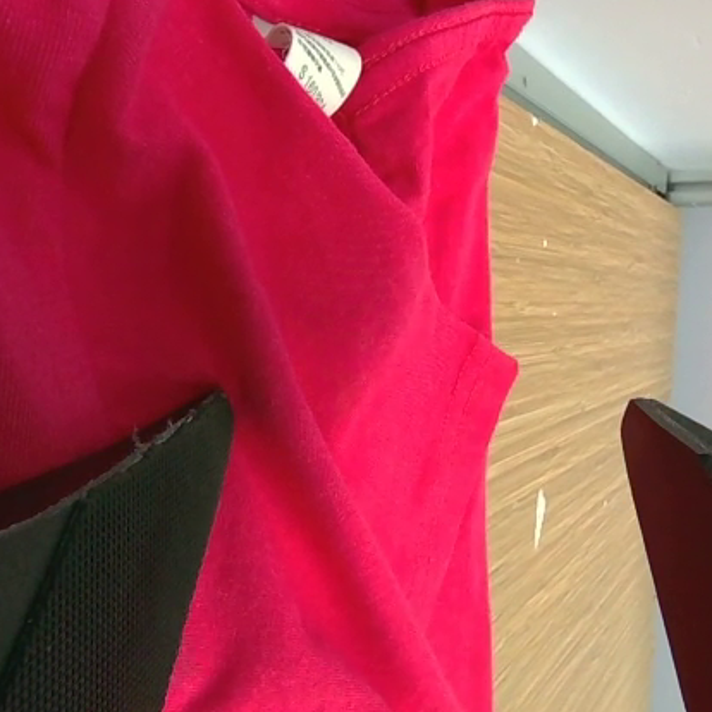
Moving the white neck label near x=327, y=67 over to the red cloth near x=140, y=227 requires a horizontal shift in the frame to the left.
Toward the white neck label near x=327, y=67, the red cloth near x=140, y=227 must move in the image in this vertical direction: up.
